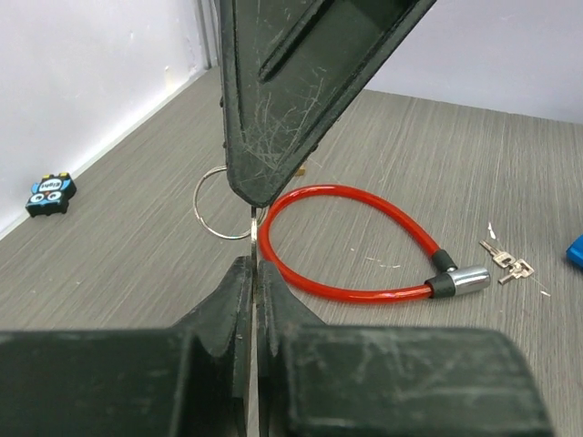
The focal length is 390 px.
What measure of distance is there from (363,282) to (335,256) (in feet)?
0.148

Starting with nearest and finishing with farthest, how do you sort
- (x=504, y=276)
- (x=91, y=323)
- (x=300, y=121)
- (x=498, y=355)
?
1. (x=498, y=355)
2. (x=300, y=121)
3. (x=91, y=323)
4. (x=504, y=276)

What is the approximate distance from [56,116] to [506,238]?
0.607 m

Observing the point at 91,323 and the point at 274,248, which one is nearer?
the point at 91,323

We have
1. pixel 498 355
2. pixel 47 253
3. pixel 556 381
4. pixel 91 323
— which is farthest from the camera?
pixel 47 253

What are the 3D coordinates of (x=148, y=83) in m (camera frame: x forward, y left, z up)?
(0.686, 0.258, 0.243)

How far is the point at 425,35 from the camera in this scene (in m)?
0.652

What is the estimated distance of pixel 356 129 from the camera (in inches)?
24.83

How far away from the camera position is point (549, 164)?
22.08 inches

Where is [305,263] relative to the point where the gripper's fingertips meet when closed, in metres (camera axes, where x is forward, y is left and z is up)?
(0.295, -0.030, -0.032)

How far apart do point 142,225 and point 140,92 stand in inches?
12.13

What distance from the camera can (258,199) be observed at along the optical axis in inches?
4.41

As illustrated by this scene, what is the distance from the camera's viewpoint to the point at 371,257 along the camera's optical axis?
44.9cm

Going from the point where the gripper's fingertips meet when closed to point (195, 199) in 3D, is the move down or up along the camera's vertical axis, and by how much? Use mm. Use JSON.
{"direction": "up", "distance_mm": 43}

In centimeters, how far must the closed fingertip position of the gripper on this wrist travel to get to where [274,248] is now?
31.0

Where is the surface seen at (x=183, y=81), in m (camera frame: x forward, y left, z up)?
(0.770, 0.216, 0.274)

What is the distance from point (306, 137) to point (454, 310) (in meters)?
0.347

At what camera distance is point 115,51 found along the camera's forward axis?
60.3 cm

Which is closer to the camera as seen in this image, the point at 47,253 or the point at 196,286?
the point at 196,286

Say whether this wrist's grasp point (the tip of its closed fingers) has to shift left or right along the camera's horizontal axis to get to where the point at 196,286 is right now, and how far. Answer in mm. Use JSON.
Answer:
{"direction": "left", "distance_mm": 89}

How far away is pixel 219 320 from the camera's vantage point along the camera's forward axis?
8.6 centimetres

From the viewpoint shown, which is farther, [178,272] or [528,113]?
[528,113]

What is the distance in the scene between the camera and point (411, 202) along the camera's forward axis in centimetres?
51.1

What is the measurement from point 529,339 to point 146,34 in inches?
27.16

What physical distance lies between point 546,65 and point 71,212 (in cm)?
73.1

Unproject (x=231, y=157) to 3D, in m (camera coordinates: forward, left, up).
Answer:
(0.110, 0.017, 0.017)

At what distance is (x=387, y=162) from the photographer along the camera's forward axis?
0.571m
